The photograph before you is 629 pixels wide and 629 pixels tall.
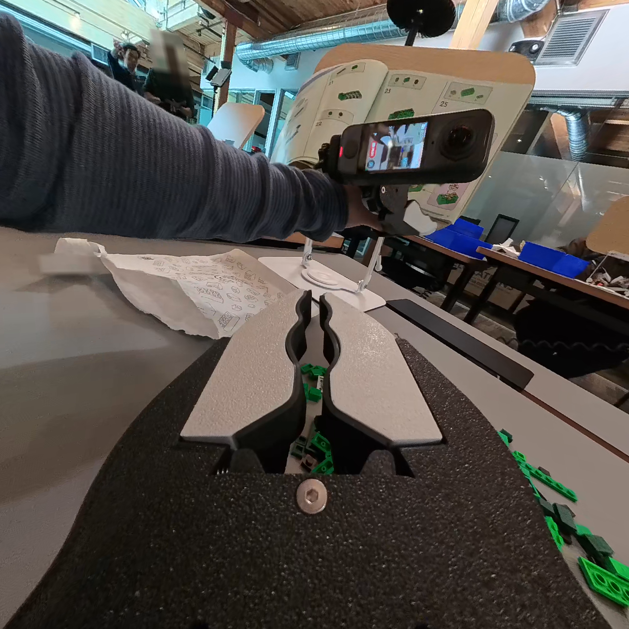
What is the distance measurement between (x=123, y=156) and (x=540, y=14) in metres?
4.367

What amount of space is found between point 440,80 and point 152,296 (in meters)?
0.464

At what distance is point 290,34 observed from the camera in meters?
4.198

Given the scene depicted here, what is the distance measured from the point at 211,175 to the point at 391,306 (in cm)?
40.1

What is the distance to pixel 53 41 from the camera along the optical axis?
438.5 centimetres

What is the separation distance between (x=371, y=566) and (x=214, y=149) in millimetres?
230

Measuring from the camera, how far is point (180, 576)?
0.132ft

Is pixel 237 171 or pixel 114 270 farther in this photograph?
pixel 114 270

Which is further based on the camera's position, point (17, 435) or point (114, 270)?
point (114, 270)

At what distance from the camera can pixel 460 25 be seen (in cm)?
219.0

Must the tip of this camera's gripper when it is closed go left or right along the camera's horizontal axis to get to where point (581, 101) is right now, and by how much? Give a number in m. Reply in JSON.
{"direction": "right", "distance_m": 2.716}

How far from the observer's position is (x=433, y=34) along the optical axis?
64.69 inches

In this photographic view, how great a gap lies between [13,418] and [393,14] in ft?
8.146

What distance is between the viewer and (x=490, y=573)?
0.134ft

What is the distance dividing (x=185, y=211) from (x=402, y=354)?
0.182 metres

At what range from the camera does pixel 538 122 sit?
301.8 centimetres

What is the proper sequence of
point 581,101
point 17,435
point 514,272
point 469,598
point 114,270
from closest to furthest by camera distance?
point 469,598 < point 17,435 < point 114,270 < point 514,272 < point 581,101

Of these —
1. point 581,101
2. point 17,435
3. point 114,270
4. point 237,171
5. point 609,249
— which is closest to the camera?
point 17,435

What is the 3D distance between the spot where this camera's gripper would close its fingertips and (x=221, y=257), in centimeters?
31.2

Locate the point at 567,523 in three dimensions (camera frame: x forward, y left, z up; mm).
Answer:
(189, -181, -149)

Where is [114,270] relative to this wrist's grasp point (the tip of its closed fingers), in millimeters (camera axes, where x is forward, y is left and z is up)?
(131, 209, 36)

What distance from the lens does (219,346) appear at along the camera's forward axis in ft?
0.298

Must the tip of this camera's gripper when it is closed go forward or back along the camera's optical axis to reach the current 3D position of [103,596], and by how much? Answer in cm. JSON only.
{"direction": "back", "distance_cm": 10.5}

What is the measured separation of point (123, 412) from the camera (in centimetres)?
17.0

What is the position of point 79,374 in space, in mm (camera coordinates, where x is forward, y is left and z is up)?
(184, 164, -42)

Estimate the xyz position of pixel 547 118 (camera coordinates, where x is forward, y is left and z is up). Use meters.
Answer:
(2.997, -2.643, 2.226)

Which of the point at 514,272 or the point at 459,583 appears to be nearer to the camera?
the point at 459,583
